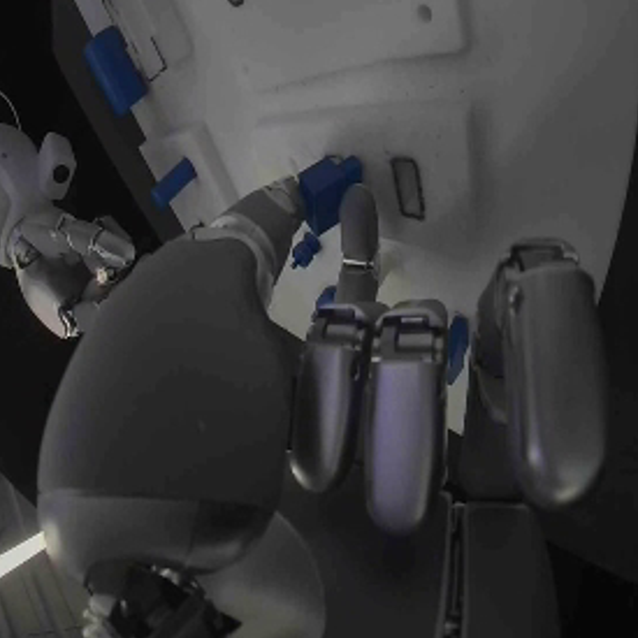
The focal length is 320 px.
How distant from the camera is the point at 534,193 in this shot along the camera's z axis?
0.091 metres

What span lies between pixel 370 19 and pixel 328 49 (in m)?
0.021

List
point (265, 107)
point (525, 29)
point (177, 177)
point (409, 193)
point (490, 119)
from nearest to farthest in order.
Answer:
point (525, 29) → point (490, 119) → point (409, 193) → point (265, 107) → point (177, 177)

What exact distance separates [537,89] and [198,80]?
0.605 ft

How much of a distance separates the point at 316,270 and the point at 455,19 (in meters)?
0.167

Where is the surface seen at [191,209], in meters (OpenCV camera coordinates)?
(-0.122, -0.083, 0.276)

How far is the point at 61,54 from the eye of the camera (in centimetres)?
32.1

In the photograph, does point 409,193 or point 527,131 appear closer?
point 527,131

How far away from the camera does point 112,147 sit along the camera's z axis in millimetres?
416

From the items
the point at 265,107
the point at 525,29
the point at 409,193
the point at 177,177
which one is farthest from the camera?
the point at 177,177

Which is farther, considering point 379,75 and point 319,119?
point 319,119

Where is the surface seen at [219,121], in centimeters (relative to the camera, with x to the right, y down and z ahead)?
(-6.4, -10.3, 18.1)

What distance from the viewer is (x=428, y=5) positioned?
6.7cm

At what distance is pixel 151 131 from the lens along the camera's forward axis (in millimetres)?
257

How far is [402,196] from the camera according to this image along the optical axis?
0.398ft

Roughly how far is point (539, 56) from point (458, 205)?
0.167 feet

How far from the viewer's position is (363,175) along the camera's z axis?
128 mm

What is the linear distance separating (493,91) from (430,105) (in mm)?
22

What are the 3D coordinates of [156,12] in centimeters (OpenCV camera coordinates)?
(-9.0, -13.8, 12.6)

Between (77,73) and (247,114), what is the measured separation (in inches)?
15.94

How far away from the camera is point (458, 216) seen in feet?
0.360

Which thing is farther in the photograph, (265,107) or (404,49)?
(265,107)

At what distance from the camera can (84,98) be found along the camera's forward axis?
0.365m
